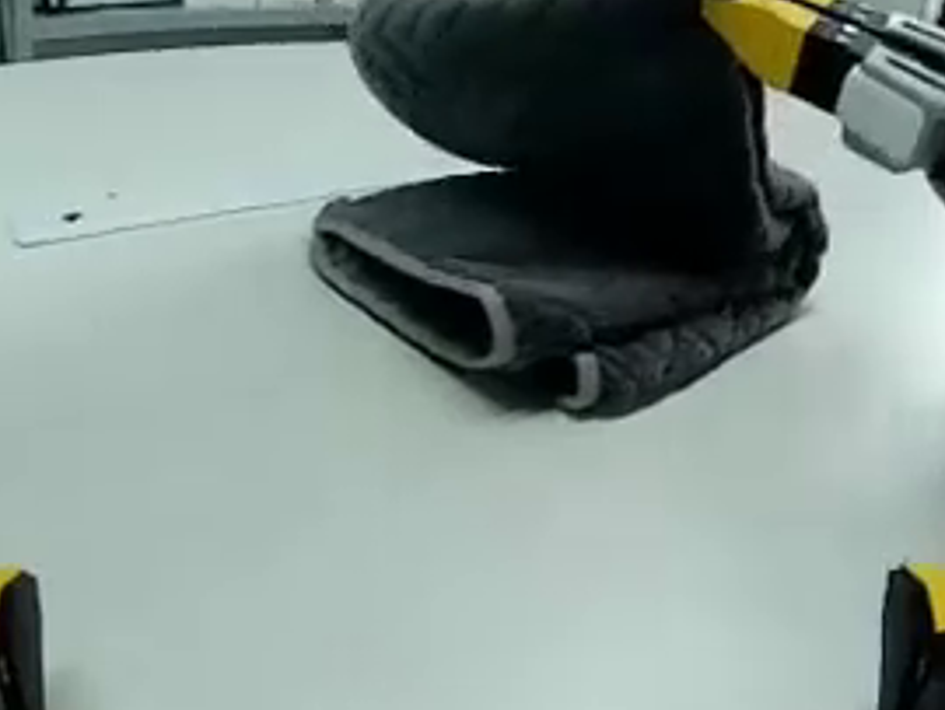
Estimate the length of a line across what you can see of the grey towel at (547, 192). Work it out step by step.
True span ≈ 18.9 cm
Edge pixels: (315, 220), (771, 167)
Apparent span = √((771 − 315)² + (220 − 167)²) = 459 px
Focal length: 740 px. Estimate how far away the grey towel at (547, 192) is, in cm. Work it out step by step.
Depth = focal length × true span / apparent span = 740 × 18.9 / 459 = 30.5 cm
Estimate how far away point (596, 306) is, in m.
0.235
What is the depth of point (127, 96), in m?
0.607
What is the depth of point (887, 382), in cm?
25.8
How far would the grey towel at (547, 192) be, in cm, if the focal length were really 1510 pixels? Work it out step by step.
Depth = focal length × true span / apparent span = 1510 × 18.9 / 459 = 62.2 cm
